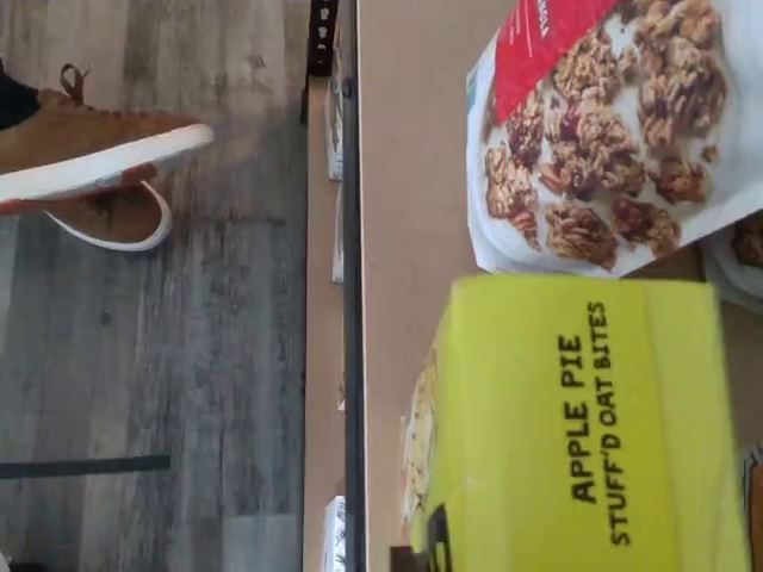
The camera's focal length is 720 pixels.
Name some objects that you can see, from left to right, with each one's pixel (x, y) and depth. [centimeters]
1. brown shoe: [69, 148]; 88.1 cm
2. brown shoe: [129, 218]; 100.2 cm
3. granola bag: [334, 529]; 72.8 cm
4. granola bag: [334, 101]; 97.5 cm
5. granola bag: [606, 138]; 21.8 cm

